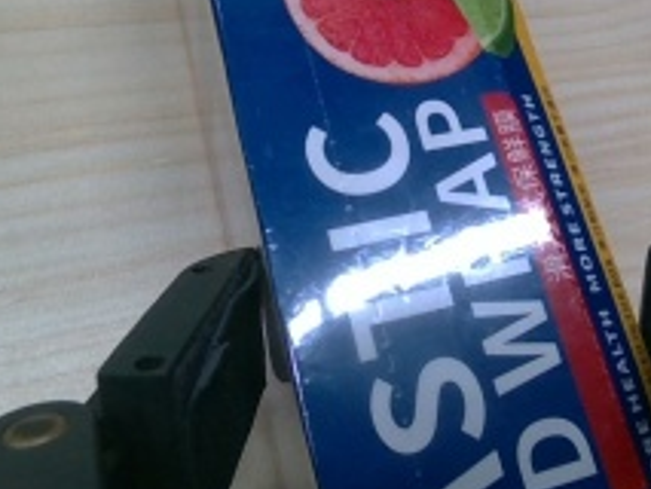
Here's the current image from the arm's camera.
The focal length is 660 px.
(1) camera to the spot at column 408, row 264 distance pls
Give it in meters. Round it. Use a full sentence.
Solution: The spot at column 408, row 264 is at a depth of 0.08 m.
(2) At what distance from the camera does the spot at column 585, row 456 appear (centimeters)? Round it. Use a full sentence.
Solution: The range from the camera to the spot at column 585, row 456 is 8 cm.
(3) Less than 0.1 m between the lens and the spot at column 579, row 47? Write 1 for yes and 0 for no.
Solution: 0
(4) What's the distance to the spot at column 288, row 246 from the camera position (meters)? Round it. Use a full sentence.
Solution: The spot at column 288, row 246 is at a depth of 0.08 m.
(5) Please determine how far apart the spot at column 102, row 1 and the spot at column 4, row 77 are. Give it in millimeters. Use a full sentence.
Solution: A straight line from the spot at column 102, row 1 to the spot at column 4, row 77 would be 27 mm long.
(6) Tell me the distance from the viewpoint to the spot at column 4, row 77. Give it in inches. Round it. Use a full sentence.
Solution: The distance from the camera to the spot at column 4, row 77 is 6 in.
